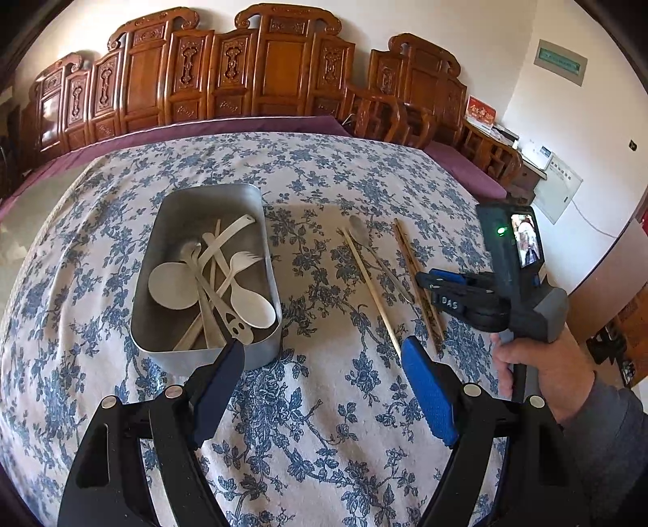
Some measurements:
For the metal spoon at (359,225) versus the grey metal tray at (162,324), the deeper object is the metal spoon.
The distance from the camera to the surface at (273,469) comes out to 0.147 m.
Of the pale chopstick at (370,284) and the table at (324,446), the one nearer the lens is the table.
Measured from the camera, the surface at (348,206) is 0.377 m away.
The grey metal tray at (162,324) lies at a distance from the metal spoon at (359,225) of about 0.284 m.
